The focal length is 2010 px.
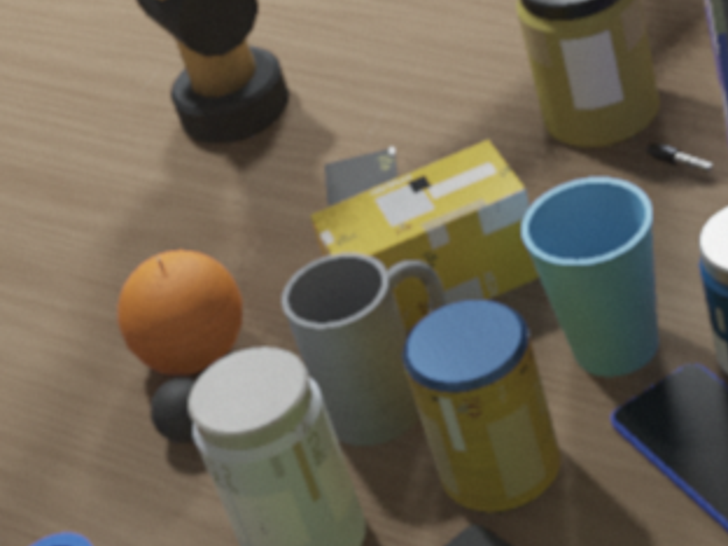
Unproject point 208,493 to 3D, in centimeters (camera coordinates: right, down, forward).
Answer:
(-9.7, 13.8, 127.3)

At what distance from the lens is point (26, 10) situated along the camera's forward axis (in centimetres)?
178.3

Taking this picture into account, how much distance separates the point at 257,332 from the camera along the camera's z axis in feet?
4.518

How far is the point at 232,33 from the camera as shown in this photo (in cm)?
150.2

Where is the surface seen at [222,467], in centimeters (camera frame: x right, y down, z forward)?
(-7.9, 10.9, 113.3)

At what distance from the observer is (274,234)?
1454mm

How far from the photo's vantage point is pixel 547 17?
1.369m

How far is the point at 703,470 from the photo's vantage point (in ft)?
3.855

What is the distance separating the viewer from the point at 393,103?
153.9 cm

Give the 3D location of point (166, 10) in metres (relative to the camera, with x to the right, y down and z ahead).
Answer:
(-0.146, -0.194, 1.483)

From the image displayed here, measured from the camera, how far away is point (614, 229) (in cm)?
125.7

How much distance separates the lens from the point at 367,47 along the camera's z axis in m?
1.606
